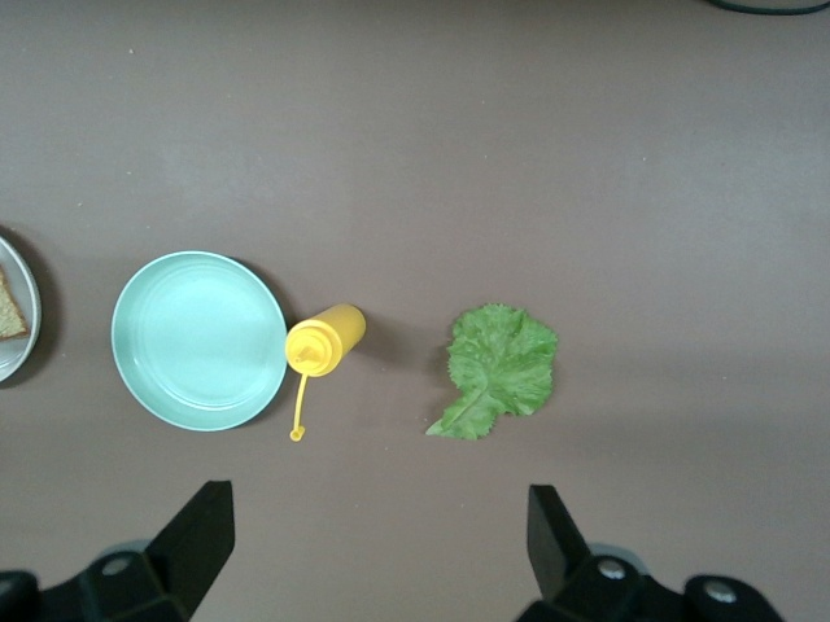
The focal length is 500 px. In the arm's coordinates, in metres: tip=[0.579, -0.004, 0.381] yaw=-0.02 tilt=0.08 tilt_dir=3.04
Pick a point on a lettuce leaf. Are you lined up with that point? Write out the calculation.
Lettuce leaf: pixel (496, 367)
Where the gripper would land: (434, 329)
Error right in the image: about 0.066 m
Error up in the image: about -0.040 m
Image right, in the arm's axes = (cos(yaw), sin(yaw)) = (cos(-0.02), sin(-0.02)) = (1.000, -0.020)
Image up, in the arm's axes = (-sin(yaw), cos(yaw)) = (0.020, 1.000)
Move = error right * image right + error up * image up = 0.066 * (1.000, -0.020) + (-0.040) * (0.020, 1.000) = (0.065, -0.041) m
New position = tip + move = (0.579, -0.004) + (0.065, -0.041) = (0.644, -0.045) m
Distance to move = sqrt(0.065^2 + (-0.041)^2) = 0.077 m
Lined up (within 0.02 m)? 0.077 >= 0.02, so no
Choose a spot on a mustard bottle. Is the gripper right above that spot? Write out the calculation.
Mustard bottle: pixel (326, 342)
Where the gripper would land: (434, 329)
Error right in the image: about -0.079 m
Error up in the image: about 0.010 m (as if seen from straight overhead; perspective puts the point's pixel below the landing spot)
Image right, in the arm's axes = (cos(yaw), sin(yaw)) = (cos(-0.02), sin(-0.02)) = (1.000, -0.020)
Image up, in the arm's axes = (-sin(yaw), cos(yaw)) = (0.020, 1.000)
Move = error right * image right + error up * image up = -0.079 * (1.000, -0.020) + 0.010 * (0.020, 1.000) = (-0.079, 0.012) m
New position = tip + move = (0.579, -0.004) + (-0.079, 0.012) = (0.500, 0.008) m
Distance to move = sqrt((-0.079)^2 + 0.012^2) = 0.080 m
Lined up (within 0.02 m)? 0.080 >= 0.02, so no
